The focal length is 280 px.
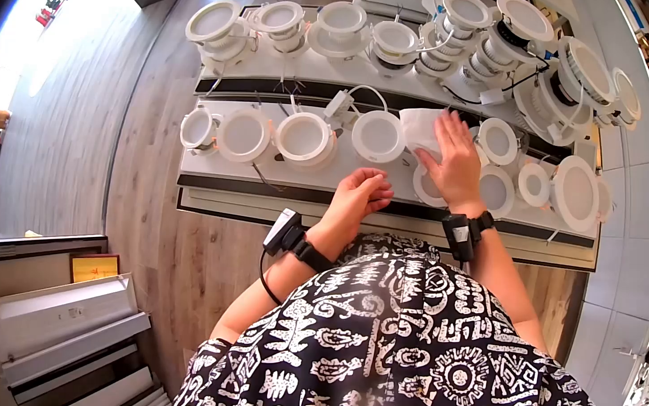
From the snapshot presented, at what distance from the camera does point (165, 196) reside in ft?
4.566

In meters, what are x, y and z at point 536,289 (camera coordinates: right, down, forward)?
(1.314, 0.522, 1.274)

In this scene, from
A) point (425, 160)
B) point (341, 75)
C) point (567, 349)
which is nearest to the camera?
point (425, 160)

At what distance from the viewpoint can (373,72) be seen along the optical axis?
0.545 meters

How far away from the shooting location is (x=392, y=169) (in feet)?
1.719

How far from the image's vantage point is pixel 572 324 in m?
1.208

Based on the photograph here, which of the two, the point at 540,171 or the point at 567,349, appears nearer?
the point at 540,171

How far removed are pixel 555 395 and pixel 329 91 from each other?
0.710m

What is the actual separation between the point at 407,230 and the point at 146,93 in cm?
164.9

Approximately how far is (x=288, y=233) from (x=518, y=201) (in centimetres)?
44.6

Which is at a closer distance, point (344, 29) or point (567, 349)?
point (344, 29)

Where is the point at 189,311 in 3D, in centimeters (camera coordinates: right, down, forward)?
(-77.9, 57.2, 131.6)

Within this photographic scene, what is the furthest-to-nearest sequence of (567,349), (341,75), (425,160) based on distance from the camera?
(567,349), (341,75), (425,160)

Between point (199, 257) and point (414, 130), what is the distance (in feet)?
4.254

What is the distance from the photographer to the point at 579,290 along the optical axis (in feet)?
4.062

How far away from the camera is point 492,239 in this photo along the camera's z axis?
0.348 metres

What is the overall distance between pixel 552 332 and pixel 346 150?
1967 mm

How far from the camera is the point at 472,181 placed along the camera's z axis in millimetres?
376

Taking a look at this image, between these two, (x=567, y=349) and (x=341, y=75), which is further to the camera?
(x=567, y=349)

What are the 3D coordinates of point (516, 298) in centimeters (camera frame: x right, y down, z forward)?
(26.6, 13.0, 29.6)

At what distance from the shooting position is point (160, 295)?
1.297 metres

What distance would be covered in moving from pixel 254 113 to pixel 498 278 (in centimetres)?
45.2

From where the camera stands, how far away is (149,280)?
4.262ft
